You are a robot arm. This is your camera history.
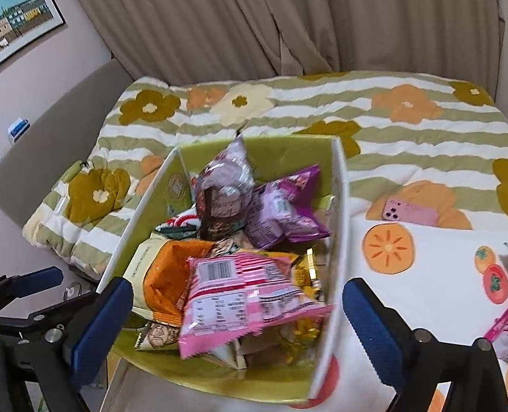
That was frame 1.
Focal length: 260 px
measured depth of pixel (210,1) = 92.2 cm.
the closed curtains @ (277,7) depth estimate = 85.3 cm.
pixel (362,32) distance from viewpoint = 86.9 cm.
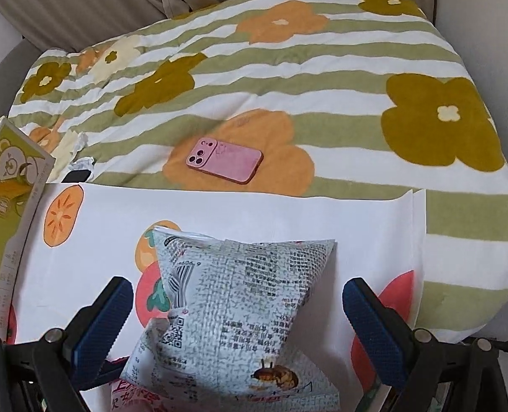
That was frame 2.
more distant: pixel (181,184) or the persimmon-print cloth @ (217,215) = Pixel (181,184).
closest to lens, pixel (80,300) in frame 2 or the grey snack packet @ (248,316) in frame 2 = The grey snack packet @ (248,316) in frame 2.
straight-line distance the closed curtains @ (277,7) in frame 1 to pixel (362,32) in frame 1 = 38.8 cm.
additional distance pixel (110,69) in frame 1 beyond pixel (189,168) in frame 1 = 70.8 cm.
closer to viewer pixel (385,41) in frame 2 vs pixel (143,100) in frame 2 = Pixel (385,41) in frame 2.
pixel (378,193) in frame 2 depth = 33.1 cm.
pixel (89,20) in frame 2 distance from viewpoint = 87.0 cm.
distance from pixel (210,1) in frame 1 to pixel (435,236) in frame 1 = 126.9 cm.
